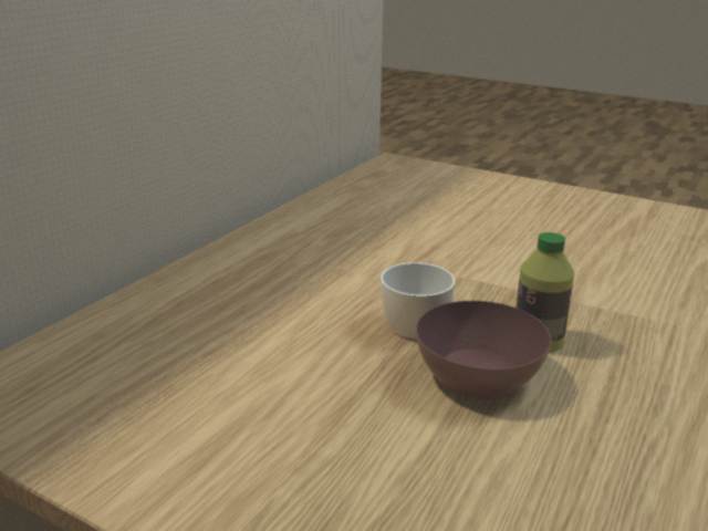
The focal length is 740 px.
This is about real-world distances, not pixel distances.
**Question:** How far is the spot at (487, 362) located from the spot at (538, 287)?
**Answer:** 4.0 inches

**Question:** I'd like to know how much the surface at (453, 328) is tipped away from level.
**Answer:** 63 degrees

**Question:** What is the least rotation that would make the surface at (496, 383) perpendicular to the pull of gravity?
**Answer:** 69 degrees

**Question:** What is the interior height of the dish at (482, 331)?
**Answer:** 2.0 inches

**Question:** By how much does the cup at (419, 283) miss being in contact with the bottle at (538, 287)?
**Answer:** 2.9 inches

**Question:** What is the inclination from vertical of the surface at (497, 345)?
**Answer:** 37 degrees

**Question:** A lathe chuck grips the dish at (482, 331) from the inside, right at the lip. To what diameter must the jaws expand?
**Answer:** 5.6 inches

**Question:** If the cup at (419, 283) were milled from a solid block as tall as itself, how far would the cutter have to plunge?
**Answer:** 2.4 inches

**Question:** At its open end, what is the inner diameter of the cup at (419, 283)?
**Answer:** 3.3 inches

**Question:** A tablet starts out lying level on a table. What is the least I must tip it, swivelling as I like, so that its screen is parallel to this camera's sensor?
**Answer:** 64 degrees

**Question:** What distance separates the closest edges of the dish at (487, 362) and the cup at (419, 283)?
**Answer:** 0.3 inches

